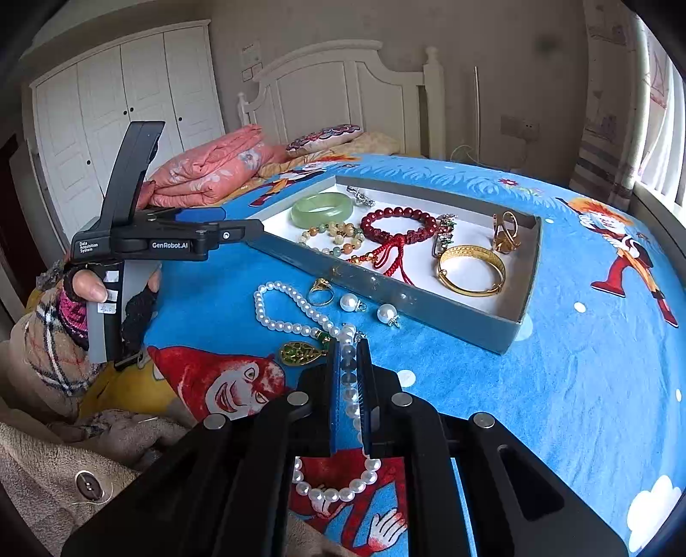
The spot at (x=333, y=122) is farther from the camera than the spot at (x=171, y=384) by 45.3 inches.
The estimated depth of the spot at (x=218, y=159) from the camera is 40.6 inches.
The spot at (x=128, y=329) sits 7.1 inches from the camera.
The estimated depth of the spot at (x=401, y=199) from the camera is 12.8 inches.
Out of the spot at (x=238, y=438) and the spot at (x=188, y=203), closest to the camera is the spot at (x=238, y=438).
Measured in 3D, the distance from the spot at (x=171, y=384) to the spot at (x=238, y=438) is 6.1 inches.
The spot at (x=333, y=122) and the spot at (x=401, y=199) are 50.8 inches apart.
